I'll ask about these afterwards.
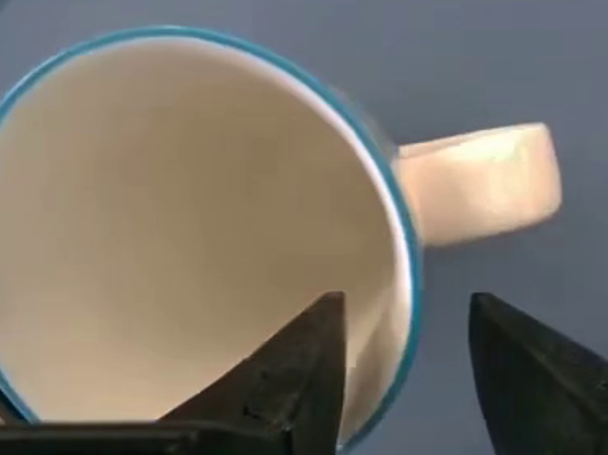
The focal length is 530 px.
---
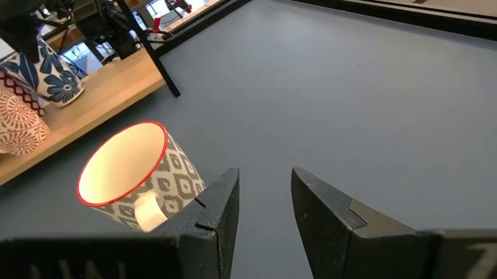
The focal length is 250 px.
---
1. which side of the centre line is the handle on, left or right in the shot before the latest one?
right
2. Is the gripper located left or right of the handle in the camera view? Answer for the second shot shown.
right
